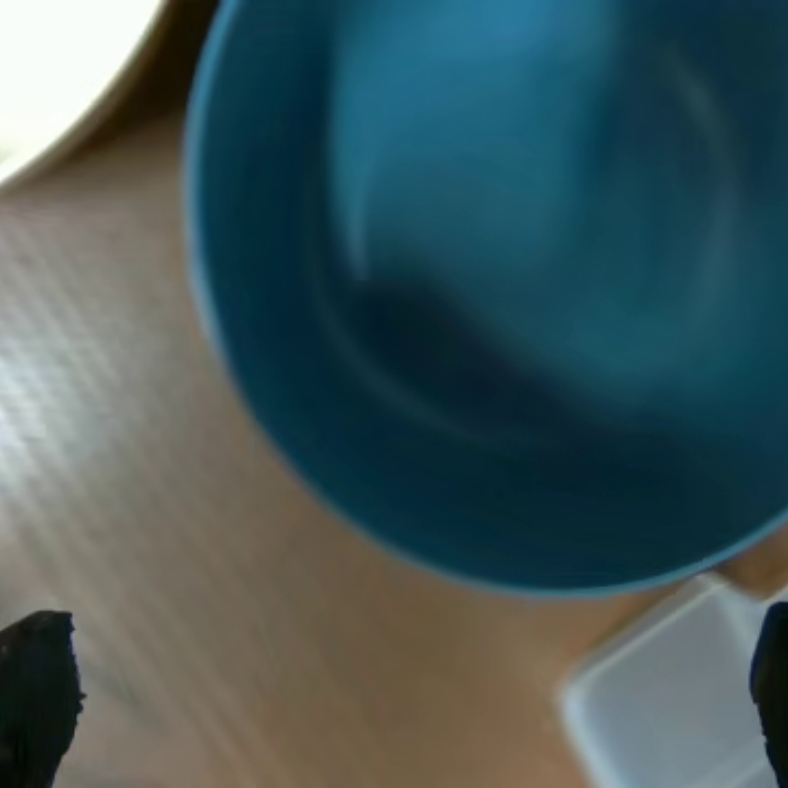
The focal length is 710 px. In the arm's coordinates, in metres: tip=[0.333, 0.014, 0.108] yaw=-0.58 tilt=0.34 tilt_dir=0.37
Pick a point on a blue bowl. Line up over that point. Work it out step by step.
Blue bowl: pixel (559, 458)
Spot straight below the gripper: (344, 508)
Offset right in the picture ≈ 0.073 m
Offset up in the picture ≈ -0.007 m, after correcting for the viewing angle (in raw pixels, the point is above the landing spot)
Picture right, in the arm's axes = (cos(yaw), sin(yaw)) = (cos(-0.58), sin(-0.58)) = (0.836, -0.548)
Picture up, in the arm's axes = (-sin(yaw), cos(yaw)) = (0.548, 0.836)
Move = offset right · picture right + offset up · picture up = 0.073 · (0.836, -0.548) + (-0.007) · (0.548, 0.836) = (0.057, -0.046) m
Goal = tip + move = (0.333, 0.014) + (0.057, -0.046) = (0.390, -0.032) m
Length of the move = √(0.057² + (-0.046)²) = 0.073 m
Lined up before the move (within 0.02 m)? 0.073 ≥ 0.02, so no
